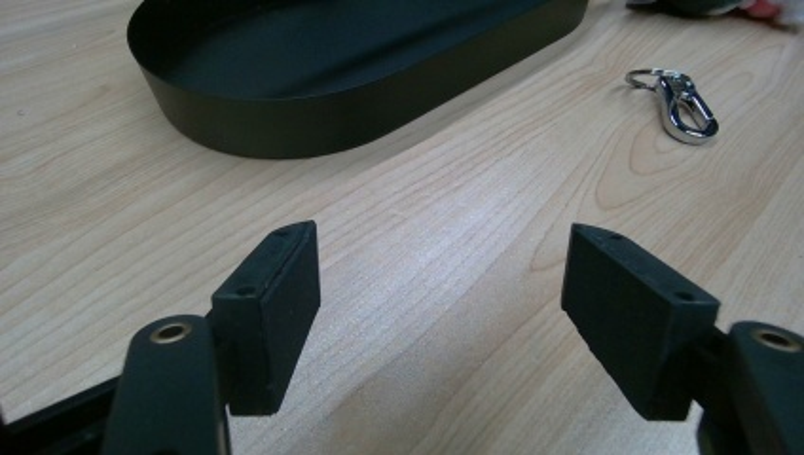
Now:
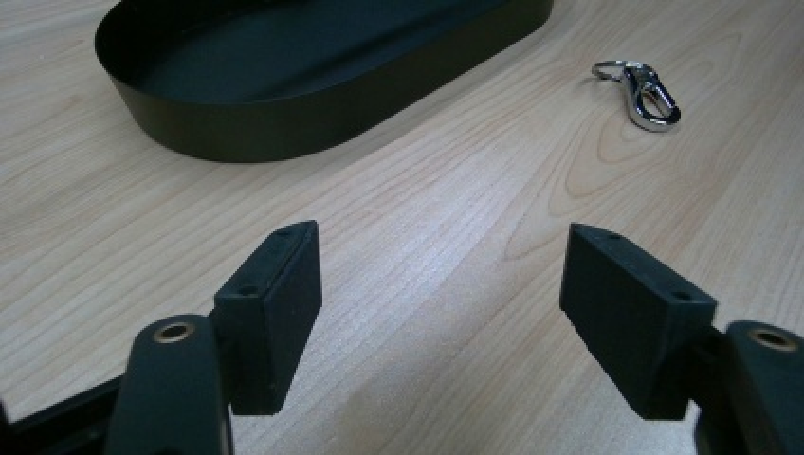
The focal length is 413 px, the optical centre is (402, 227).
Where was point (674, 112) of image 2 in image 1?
[711, 125]
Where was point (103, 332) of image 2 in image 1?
[125, 324]
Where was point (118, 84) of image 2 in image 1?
[147, 74]
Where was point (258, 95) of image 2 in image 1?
[285, 91]
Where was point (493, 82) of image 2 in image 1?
[523, 86]
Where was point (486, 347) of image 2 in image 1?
[510, 360]
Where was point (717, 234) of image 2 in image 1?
[754, 254]
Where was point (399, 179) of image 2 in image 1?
[424, 182]
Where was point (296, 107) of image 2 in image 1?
[324, 105]
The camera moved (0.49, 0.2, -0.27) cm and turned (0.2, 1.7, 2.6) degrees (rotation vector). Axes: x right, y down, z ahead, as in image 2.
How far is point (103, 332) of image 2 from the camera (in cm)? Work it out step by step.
Same point in image 1: (125, 324)
Lens distortion: small
Without the rotation = (125, 324) rotated by (-0.2, -1.7, -2.6) degrees = (111, 341)
Disparity in y = 341 - 332 = 9 px, too small to triangulate
Estimated depth ≈ 13.4 cm
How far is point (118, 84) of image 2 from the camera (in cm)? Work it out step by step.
Same point in image 1: (147, 74)
Lens distortion: small
Without the rotation = (147, 74) rotated by (-0.2, -1.7, -2.6) degrees = (123, 85)
Disparity in x = 123 - 118 = 5 px, too small to triangulate
Estimated depth ≈ 16.8 cm
